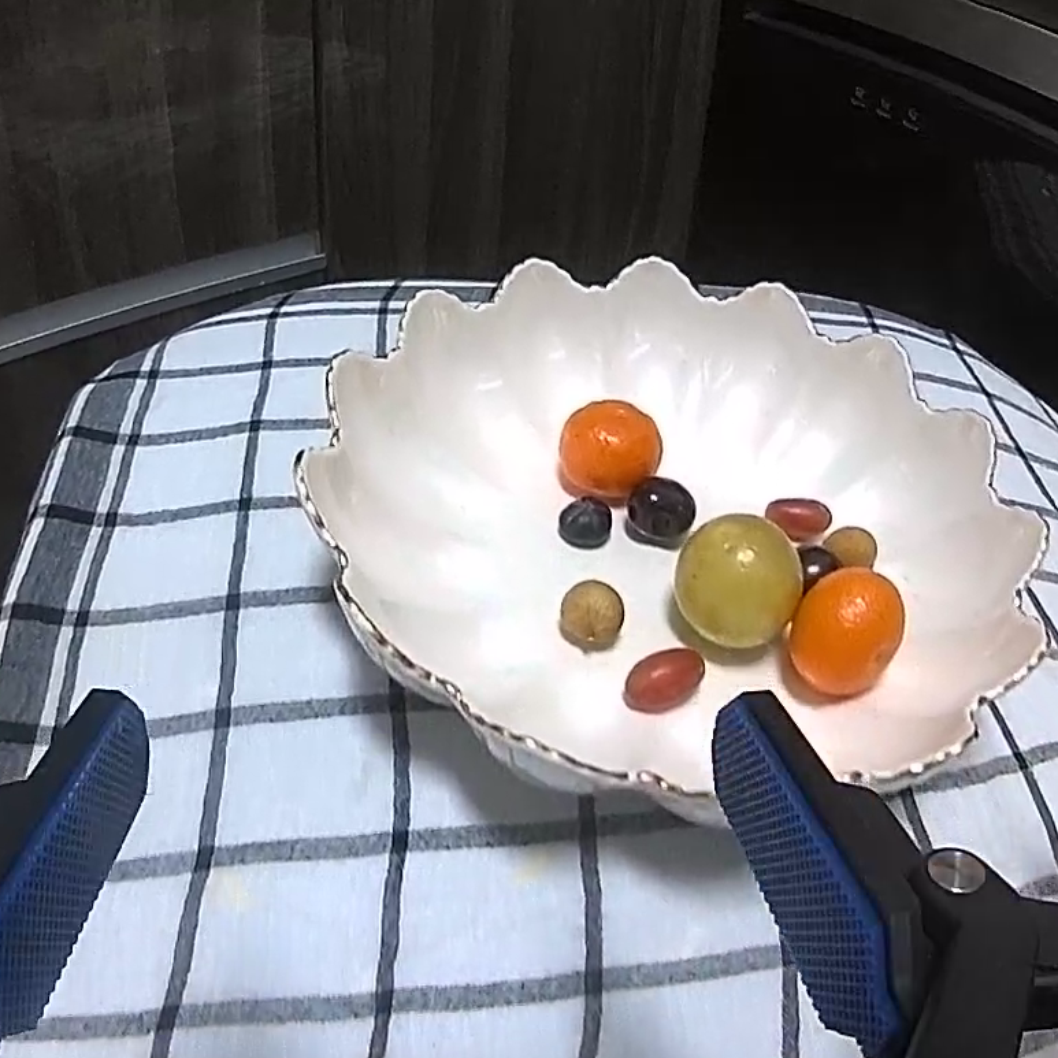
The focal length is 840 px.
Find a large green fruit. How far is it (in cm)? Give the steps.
Location: (738, 581)
Edge pixels: (738, 513), (738, 652)
Span in pixels = 652 - 513 = 139 px
Actual span ≈ 4.8 cm
Depth = focal length × actual span / span in pixels = 840 × 4.8 / 139 = 29.0 cm
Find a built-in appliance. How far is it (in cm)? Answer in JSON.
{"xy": [987, 192], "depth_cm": 52.2}
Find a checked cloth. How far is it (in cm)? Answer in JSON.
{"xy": [300, 916], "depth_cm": 22.3}
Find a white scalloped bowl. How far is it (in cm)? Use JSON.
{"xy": [919, 474], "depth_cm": 32.6}
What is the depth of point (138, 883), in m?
0.226
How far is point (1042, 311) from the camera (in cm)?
51.6
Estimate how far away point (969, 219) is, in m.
0.548
